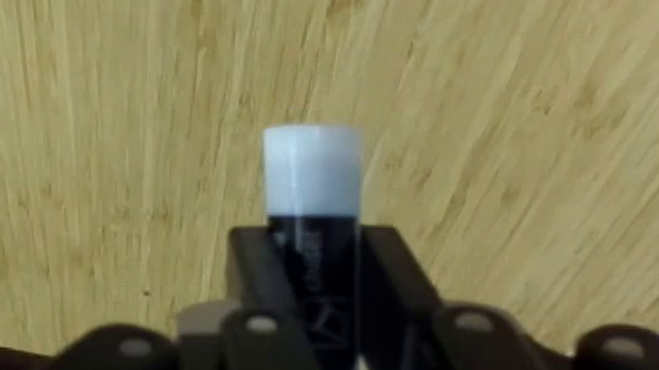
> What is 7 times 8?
It is 56.
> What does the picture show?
A dark gripper holds a black tube with a white top over a pale wooden surface.
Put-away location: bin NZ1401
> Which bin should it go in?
It should go in bin NZ1401.
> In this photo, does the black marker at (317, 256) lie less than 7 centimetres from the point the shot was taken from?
No
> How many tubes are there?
There is one tube.
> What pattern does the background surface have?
It has a streaky wood grain pattern.
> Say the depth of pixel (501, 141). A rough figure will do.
Roughly 47 centimetres.
